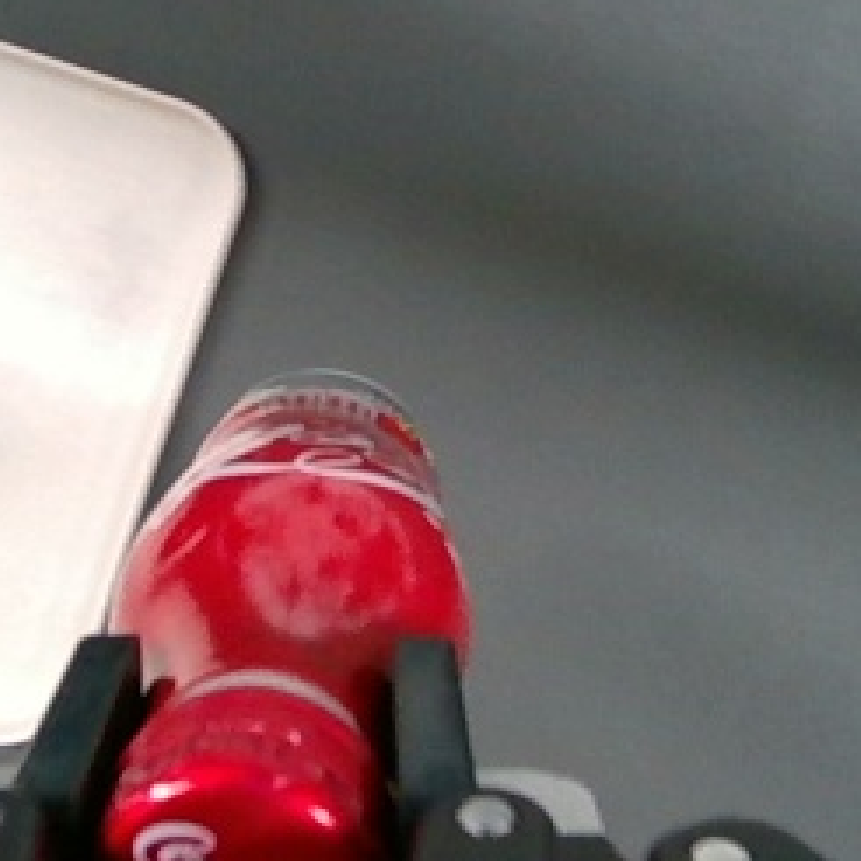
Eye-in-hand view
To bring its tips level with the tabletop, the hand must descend 39.1 cm.
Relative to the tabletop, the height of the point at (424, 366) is 0.0 cm.
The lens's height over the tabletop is 54.8 cm.
